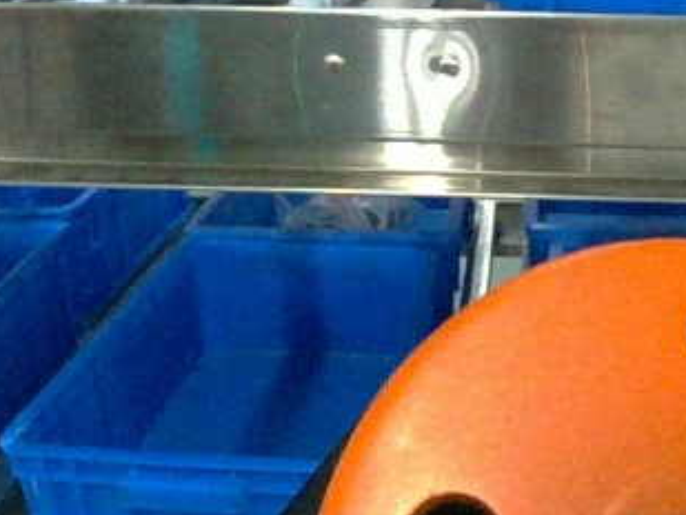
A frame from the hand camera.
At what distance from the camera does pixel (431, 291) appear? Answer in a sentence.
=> The camera sees pixel (431, 291) at a depth of 1.06 m.
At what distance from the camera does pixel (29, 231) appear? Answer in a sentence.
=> From the lens, pixel (29, 231) is about 1.21 m away.
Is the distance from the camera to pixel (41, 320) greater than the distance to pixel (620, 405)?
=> Yes
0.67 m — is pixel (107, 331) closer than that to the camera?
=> No
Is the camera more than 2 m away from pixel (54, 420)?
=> No
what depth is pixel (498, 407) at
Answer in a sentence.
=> The camera's distance to pixel (498, 407) comes out to 0.08 m.
